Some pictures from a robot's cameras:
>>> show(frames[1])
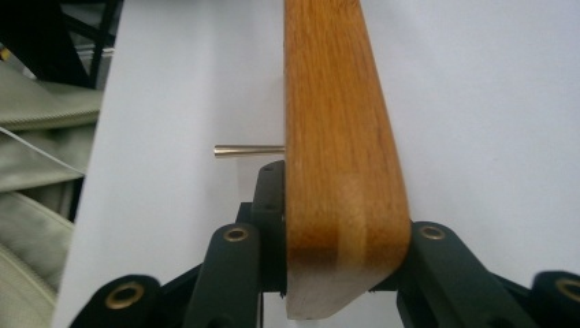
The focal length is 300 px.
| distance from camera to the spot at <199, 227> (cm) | 17.7 |
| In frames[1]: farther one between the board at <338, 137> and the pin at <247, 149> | pin |
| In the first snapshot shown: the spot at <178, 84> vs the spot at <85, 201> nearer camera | spot at <85, 201> |
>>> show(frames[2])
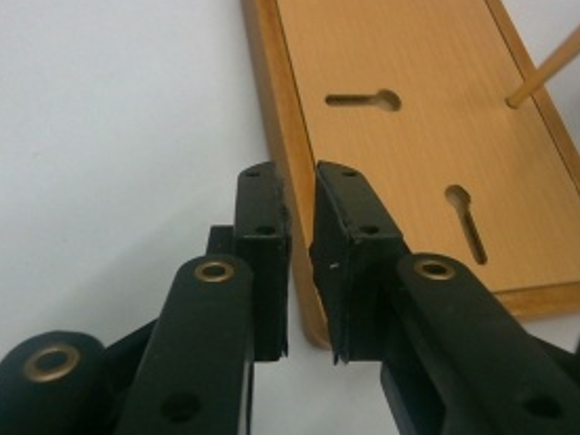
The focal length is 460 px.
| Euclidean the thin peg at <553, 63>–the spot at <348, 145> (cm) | 8.4 |
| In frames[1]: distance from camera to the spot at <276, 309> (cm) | 15.4 |
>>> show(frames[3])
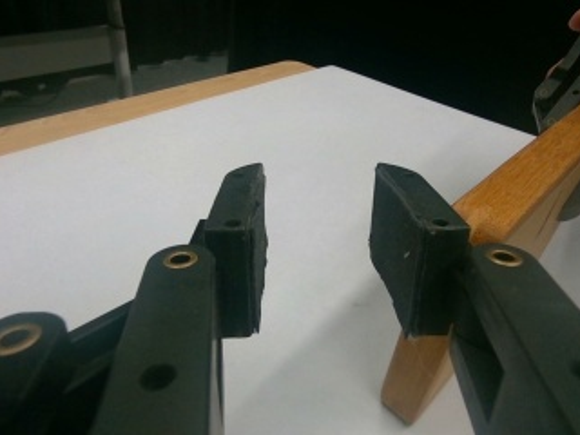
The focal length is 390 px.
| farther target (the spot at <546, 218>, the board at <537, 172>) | spot at <546, 218> |
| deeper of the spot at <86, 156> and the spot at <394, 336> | spot at <86, 156> |
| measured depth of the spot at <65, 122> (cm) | 40.6 |
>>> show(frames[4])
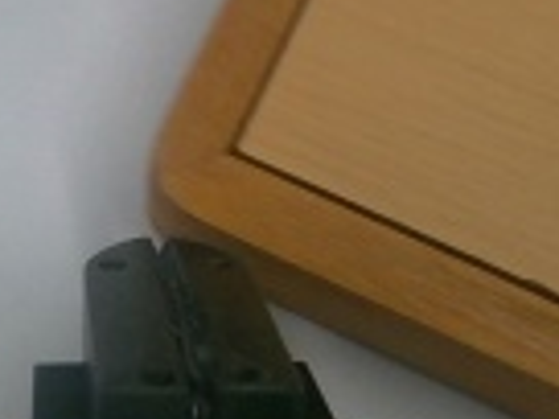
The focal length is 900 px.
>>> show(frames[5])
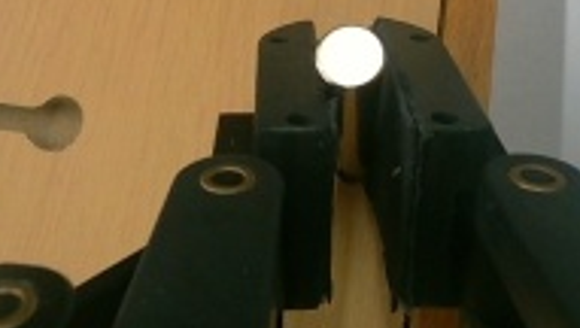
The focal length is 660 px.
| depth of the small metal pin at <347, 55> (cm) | 9.8 |
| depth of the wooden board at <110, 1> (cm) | 13.0 |
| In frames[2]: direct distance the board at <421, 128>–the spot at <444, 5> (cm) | 7.6 |
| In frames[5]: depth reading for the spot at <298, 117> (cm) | 8.4 |
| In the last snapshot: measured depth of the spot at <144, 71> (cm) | 12.3 |
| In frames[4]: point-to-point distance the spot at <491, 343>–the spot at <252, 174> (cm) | 3.2 |
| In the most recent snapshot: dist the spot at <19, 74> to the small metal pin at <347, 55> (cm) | 6.9 |
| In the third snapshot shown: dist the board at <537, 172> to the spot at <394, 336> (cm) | 12.0 |
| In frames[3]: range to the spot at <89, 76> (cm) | 185.2 |
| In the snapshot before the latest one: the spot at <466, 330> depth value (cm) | 10.6 |
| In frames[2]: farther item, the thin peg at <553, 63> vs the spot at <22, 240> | thin peg at <553, 63> |
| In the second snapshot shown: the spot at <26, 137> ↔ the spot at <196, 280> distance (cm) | 12.1 |
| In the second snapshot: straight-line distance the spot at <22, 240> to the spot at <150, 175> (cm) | 4.7 |
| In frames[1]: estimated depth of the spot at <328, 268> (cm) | 6.5 |
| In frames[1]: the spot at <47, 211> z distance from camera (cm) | 20.3 |
